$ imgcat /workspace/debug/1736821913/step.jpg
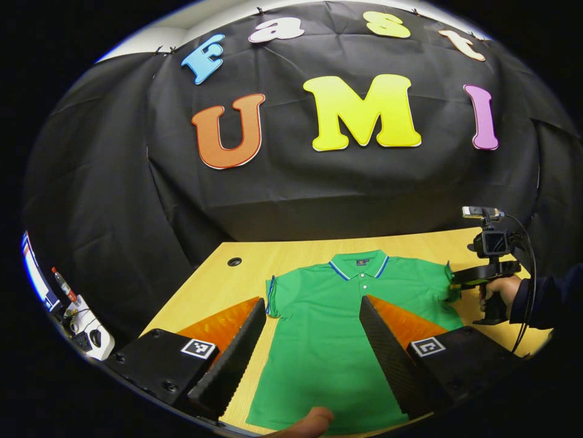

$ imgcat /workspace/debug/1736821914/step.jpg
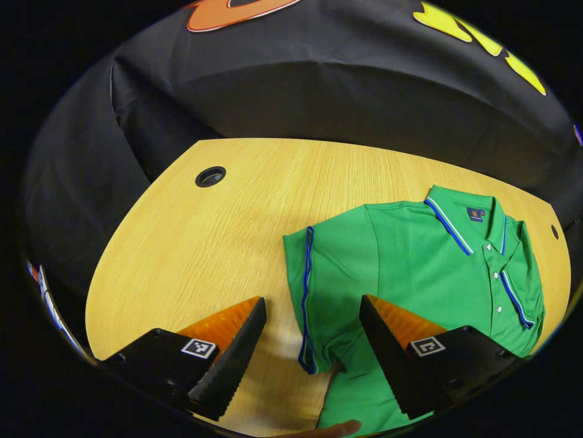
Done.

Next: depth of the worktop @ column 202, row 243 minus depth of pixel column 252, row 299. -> 0.07 metres
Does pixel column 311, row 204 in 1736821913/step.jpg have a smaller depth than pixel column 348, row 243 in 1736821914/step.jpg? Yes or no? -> no
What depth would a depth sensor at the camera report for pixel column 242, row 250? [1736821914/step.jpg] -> 0.20 metres
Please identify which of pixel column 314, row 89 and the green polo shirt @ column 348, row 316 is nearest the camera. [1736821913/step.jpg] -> the green polo shirt @ column 348, row 316
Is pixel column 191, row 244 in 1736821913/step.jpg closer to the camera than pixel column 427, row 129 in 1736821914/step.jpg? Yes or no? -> no
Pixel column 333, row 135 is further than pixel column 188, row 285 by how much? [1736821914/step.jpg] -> 0.13 metres
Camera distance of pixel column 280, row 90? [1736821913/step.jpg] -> 0.52 metres
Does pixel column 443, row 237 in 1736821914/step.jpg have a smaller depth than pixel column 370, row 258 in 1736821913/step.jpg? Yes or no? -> yes
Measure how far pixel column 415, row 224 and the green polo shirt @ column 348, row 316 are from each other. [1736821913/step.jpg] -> 0.43 metres
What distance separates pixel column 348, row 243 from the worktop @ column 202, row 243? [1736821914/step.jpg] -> 0.16 metres
